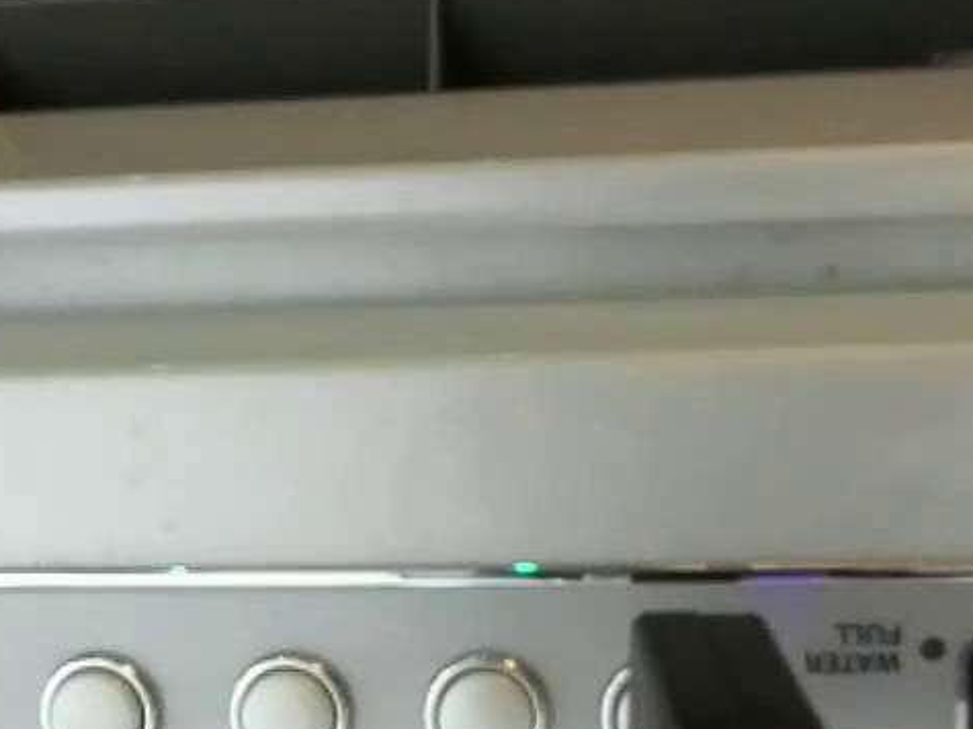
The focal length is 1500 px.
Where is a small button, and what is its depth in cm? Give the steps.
Position in the image: (488, 709)
Opposite edges: (427, 712), (545, 712)
Span in the image = 545 − 427 = 118 px
True span ≈ 1.5 cm
Depth = focal length × true span / span in the image = 1500 × 1.5 / 118 = 19.1 cm
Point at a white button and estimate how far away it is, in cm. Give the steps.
Position in the image: (289, 703)
Opposite edges: (230, 713), (347, 713)
Span in the image = 347 − 230 = 117 px
True span ≈ 1.5 cm
Depth = focal length × true span / span in the image = 1500 × 1.5 / 117 = 19.2 cm
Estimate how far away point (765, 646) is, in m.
0.158
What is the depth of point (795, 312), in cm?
18.9
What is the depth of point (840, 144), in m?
0.188
